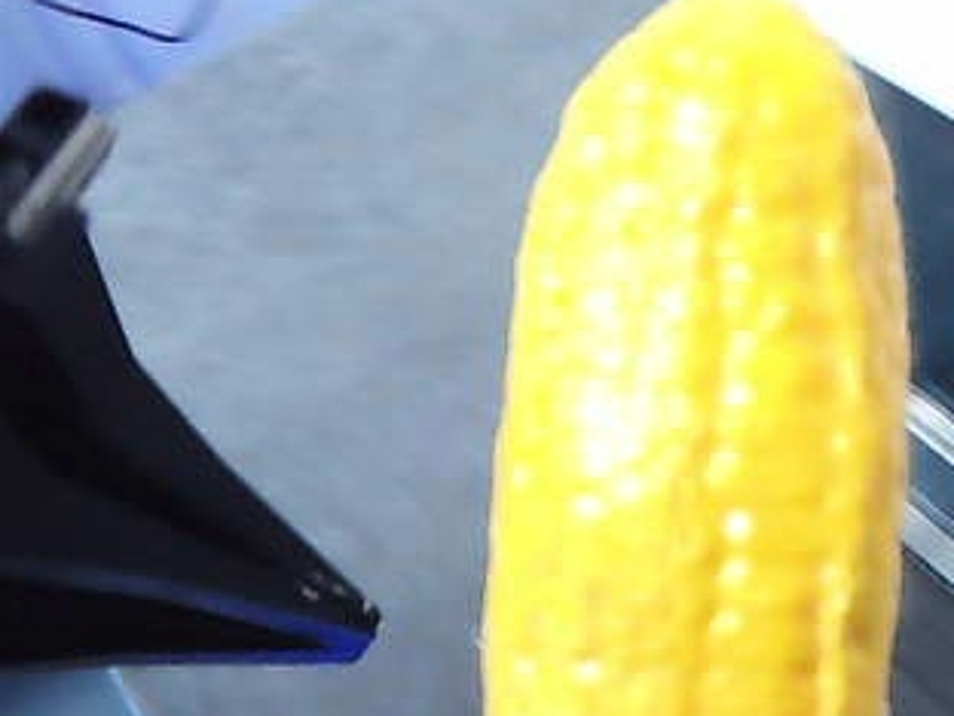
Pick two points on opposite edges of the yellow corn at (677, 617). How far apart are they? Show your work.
True size ≈ 3.1 cm
Edges: (483, 617), (893, 619)
Apparent size = sqrt((893 - 483)^2 + (619 - 617)^2) = 410 px
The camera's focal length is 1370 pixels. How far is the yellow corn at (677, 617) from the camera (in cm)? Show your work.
Depth = focal length * true size / apparent size = 1370 * 3.1 / 410 = 10.4 cm
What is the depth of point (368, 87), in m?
0.717
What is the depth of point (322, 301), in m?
0.631
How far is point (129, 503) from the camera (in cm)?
21.7
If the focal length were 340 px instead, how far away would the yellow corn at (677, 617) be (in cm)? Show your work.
Depth = focal length * true size / apparent size = 340 * 3.1 / 410 = 2.6 cm
